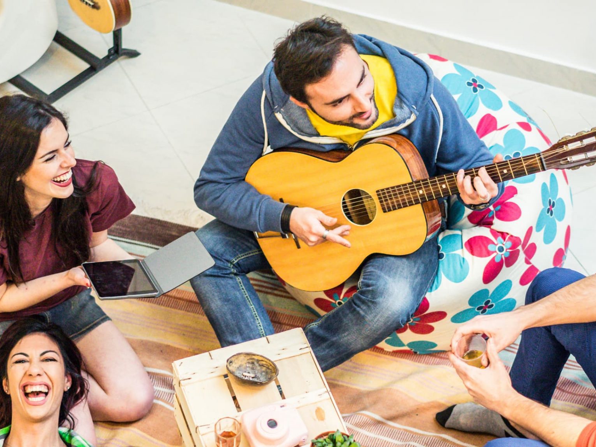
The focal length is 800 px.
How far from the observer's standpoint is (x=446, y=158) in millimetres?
2259

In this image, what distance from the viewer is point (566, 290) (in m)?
1.94

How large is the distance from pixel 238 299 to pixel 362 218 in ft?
1.44

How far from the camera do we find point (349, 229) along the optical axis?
87.8 inches

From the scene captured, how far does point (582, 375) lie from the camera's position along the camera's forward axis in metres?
2.43

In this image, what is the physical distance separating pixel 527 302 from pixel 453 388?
43cm

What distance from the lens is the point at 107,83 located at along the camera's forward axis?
346 centimetres

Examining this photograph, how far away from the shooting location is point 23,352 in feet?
6.89

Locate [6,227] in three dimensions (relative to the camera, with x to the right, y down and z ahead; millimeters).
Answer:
(-743, 11, 2088)

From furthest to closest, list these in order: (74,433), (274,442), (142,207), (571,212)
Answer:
1. (142,207)
2. (571,212)
3. (74,433)
4. (274,442)

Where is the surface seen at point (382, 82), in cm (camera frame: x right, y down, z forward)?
(23, -39, 218)

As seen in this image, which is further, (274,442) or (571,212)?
(571,212)

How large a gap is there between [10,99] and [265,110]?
67 centimetres

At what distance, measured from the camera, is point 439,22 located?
11.2ft

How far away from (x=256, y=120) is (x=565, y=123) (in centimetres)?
150

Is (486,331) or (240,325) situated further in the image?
(240,325)

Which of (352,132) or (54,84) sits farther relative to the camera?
(54,84)

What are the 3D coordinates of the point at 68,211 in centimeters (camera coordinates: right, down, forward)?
(-62, -3, 219)

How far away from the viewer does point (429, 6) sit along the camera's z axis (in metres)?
3.38

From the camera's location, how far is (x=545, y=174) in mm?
2457

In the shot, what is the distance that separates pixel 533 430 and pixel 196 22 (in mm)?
2619

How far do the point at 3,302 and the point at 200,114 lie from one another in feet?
4.57

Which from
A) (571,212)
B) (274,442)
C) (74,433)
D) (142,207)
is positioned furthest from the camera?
(142,207)
